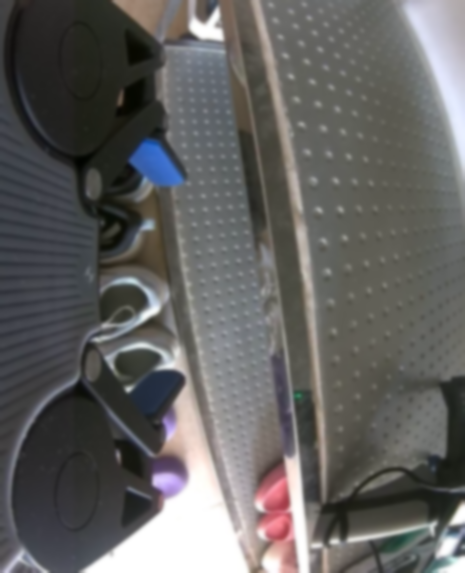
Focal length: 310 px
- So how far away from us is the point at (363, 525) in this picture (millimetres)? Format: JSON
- {"estimate_mm": 166}
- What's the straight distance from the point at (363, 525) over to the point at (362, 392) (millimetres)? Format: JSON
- {"estimate_mm": 113}
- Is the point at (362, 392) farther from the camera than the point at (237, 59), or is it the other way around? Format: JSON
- {"estimate": "point at (362, 392)"}
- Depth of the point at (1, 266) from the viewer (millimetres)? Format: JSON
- {"estimate_mm": 40}
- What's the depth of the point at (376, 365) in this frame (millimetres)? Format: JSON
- {"estimate_mm": 216}
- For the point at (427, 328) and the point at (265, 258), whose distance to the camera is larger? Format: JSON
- {"estimate": "point at (427, 328)"}
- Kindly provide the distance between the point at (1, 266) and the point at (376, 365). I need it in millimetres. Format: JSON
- {"estimate_mm": 240}
